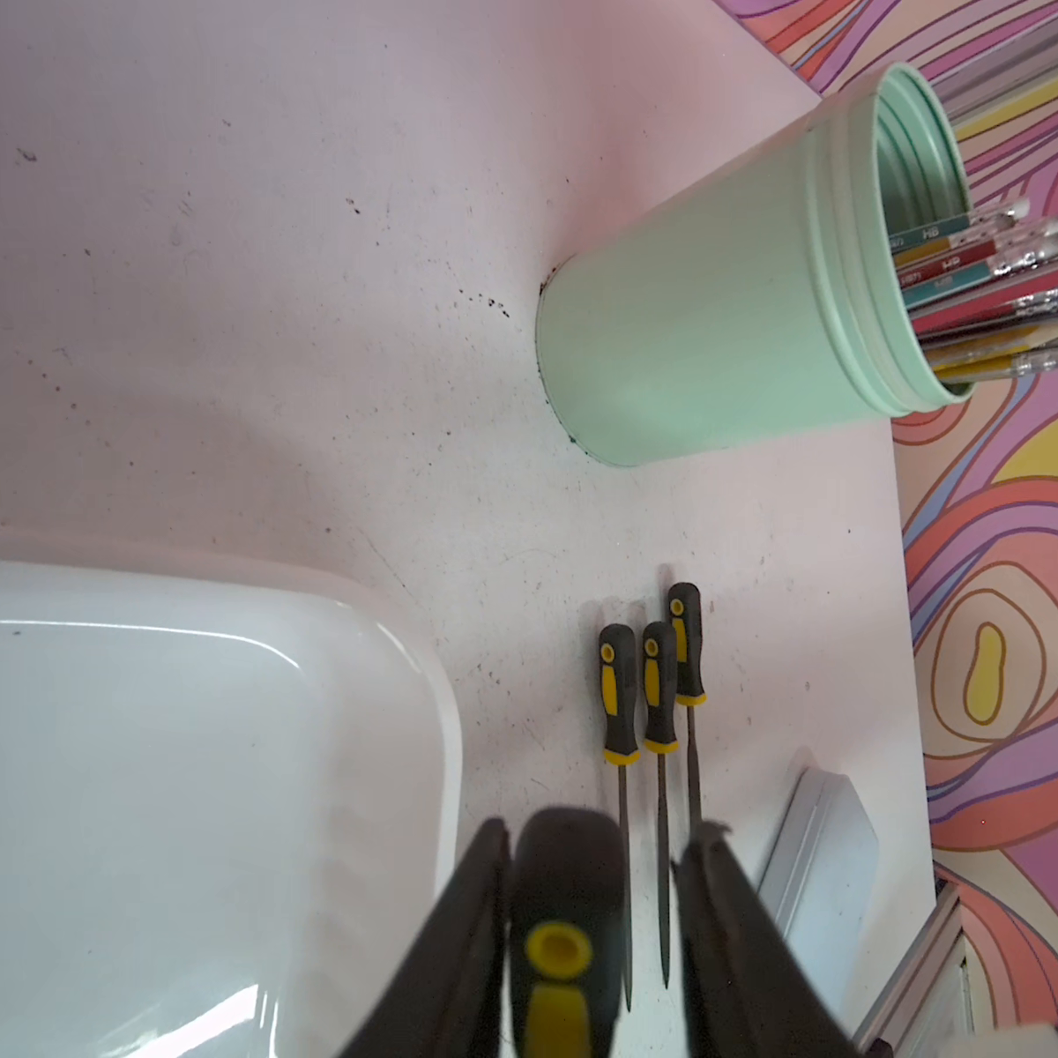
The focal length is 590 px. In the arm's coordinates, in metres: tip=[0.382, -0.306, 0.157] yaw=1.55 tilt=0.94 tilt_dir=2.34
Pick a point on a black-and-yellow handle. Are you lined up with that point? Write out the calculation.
Black-and-yellow handle: pixel (560, 896)
Where the gripper would land if lowered vertically: (301, 733)
Error right in the image: about -0.019 m (as if seen from straight overhead; perspective puts the point's pixel right of the landing spot)
Error up in the image: about 0.004 m
Image right, in the arm's axes = (cos(yaw), sin(yaw)) = (cos(1.55), sin(1.55)) = (0.021, 1.000)
Image up, in the arm's axes = (-sin(yaw), cos(yaw)) = (-1.000, 0.021)
Move = error right * image right + error up * image up = -0.019 * (0.021, 1.000) + 0.004 * (-1.000, 0.021) = (-0.004, -0.019) m
New position = tip + move = (0.382, -0.306) + (-0.004, -0.019) = (0.378, -0.325) m
Length of the move = sqrt((-0.004)^2 + (-0.019)^2) = 0.019 m
Lined up (within 0.02 m)? 0.019 < 0.02, so yes
